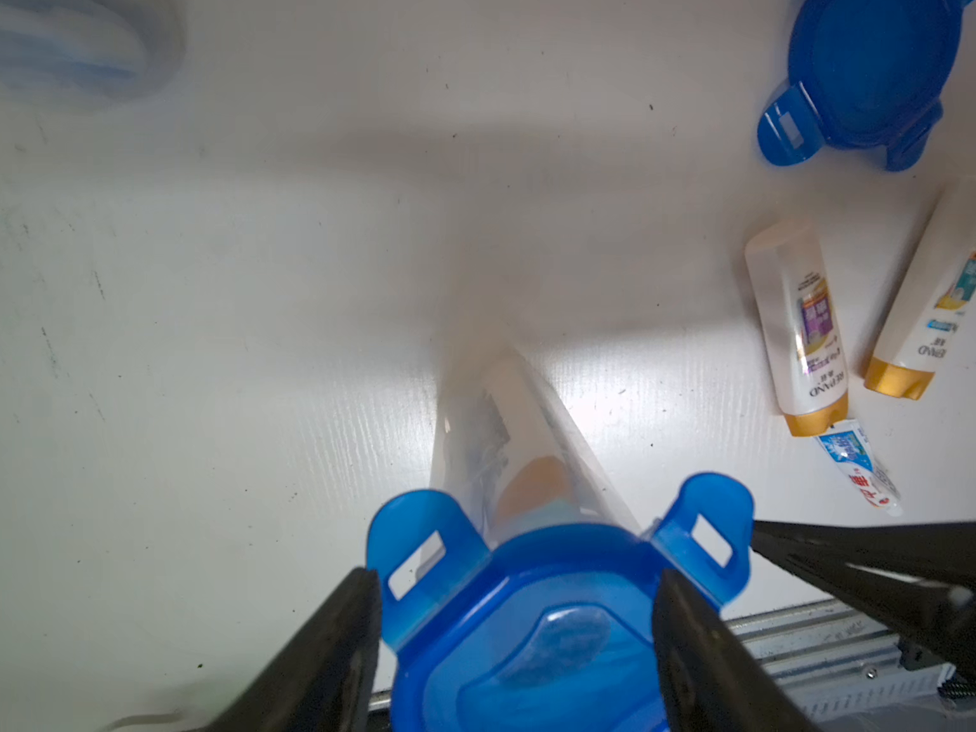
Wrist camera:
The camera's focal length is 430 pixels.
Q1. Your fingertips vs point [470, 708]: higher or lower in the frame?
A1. Higher

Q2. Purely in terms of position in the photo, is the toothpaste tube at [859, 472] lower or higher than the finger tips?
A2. Higher

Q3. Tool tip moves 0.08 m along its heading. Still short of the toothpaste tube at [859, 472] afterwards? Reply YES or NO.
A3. YES

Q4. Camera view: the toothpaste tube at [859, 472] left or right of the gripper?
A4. Right

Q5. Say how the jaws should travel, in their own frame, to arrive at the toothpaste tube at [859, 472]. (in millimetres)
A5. 224 mm right, 105 mm down and 152 mm forward

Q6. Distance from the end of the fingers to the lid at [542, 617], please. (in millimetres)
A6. 9 mm

